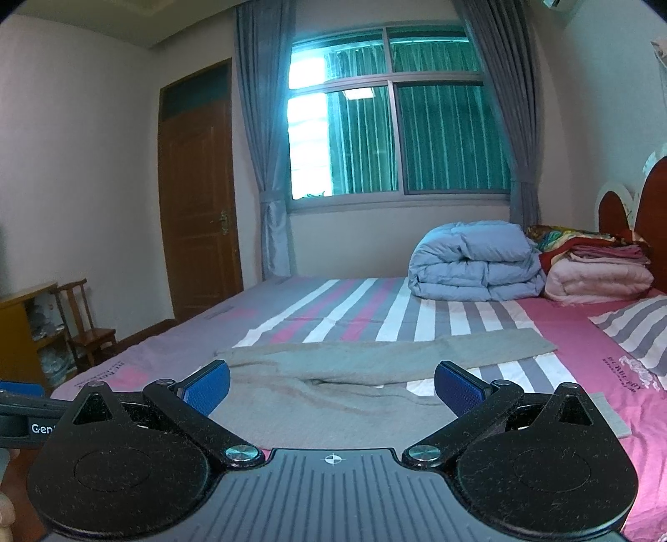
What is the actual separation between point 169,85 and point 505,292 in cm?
350.6

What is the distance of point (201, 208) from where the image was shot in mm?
2602

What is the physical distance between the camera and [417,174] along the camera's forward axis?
84.50 inches

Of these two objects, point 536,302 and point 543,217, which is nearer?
point 536,302

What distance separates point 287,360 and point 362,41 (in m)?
2.57

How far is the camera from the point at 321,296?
152.3cm

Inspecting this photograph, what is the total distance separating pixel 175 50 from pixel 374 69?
7.473 ft

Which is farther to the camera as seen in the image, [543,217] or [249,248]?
[249,248]

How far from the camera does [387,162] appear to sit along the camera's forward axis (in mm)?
2190

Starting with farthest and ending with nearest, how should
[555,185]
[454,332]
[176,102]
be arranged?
[176,102] → [555,185] → [454,332]

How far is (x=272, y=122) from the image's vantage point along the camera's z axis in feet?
7.15

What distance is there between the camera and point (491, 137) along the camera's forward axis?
190.4cm

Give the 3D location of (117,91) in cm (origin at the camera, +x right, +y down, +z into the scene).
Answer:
(-214.0, -204.5, 205.7)

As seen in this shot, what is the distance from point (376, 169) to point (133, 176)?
92.48 inches

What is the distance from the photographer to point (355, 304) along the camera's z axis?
133.1 cm

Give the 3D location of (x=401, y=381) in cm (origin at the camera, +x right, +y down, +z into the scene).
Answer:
(16.5, 20.2, 70.3)

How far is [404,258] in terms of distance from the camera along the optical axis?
219.8 cm

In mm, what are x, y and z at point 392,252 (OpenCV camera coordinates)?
(449, -307, 2218)

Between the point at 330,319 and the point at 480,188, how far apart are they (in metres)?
1.61

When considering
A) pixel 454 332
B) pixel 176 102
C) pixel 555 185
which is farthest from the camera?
pixel 176 102

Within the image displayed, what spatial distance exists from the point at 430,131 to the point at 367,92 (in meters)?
0.58

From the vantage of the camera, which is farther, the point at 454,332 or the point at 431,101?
the point at 431,101

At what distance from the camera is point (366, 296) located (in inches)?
55.95
